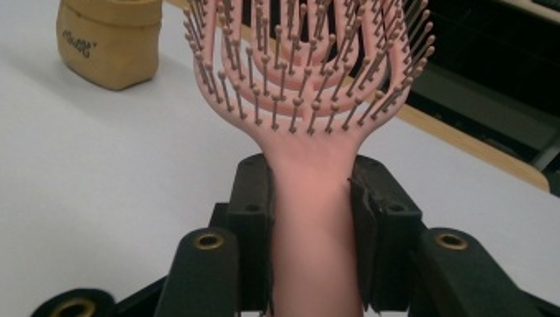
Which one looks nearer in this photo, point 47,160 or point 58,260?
point 58,260

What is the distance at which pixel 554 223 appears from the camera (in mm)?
323

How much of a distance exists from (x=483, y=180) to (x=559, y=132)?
57.16 inches

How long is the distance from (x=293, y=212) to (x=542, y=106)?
1774mm

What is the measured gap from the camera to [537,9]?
1.050m

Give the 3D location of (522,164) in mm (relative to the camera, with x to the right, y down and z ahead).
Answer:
(307, 7, 454)

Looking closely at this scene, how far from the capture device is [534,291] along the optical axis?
25.0 cm

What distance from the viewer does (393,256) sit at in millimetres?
74

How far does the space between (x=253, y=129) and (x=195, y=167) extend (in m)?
0.173

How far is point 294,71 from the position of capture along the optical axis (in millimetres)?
92

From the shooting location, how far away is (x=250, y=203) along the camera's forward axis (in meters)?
0.076

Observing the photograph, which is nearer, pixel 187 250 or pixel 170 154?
pixel 187 250

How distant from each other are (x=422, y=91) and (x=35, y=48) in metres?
1.611

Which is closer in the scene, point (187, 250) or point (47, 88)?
point (187, 250)

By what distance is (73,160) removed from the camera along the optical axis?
0.763 ft

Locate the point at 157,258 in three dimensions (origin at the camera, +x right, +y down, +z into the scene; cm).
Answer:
(-6.7, 5.5, 19.5)

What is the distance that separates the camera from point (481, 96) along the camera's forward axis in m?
1.551
